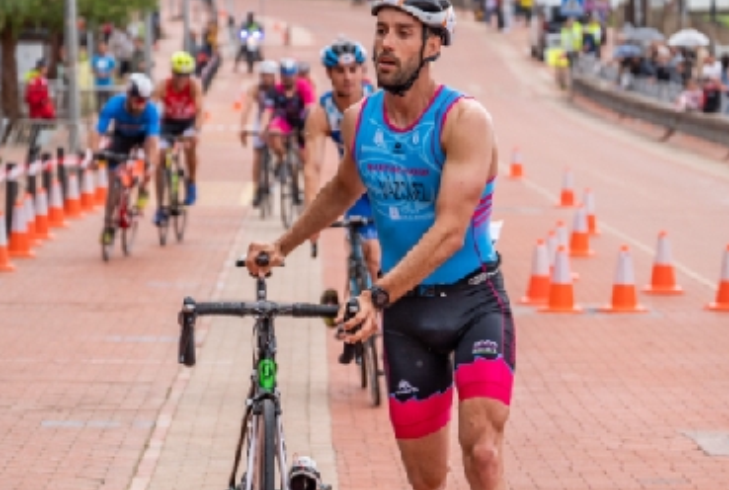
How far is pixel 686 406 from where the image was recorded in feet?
43.8

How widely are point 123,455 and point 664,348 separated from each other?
569cm

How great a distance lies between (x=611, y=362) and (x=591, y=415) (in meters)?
2.42

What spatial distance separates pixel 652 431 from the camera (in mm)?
12385

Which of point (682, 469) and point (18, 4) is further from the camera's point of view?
point (18, 4)

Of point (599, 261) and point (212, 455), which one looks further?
point (599, 261)

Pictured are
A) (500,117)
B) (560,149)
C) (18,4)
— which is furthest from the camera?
(500,117)

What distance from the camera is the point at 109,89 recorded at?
53.7m

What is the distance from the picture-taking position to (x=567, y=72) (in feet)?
223

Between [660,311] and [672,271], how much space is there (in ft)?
4.72

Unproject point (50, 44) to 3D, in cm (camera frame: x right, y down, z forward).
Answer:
(-869, -555, 6232)

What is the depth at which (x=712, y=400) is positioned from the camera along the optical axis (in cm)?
1357

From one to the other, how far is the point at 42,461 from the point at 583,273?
11122 millimetres

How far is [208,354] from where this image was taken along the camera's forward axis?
15.6 metres

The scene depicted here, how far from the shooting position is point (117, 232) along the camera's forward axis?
955 inches

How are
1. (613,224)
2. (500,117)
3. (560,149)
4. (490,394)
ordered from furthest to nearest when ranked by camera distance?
1. (500,117)
2. (560,149)
3. (613,224)
4. (490,394)

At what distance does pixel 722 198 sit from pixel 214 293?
1535cm

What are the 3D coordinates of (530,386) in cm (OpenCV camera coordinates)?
(104, 88, 1419)

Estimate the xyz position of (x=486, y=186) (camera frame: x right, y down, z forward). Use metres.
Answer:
(0.40, -0.19, 7.36)

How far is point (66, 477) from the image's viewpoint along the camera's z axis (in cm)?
1080

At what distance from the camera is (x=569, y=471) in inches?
438

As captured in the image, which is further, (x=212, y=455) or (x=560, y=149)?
(x=560, y=149)

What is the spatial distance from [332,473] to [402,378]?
357 centimetres
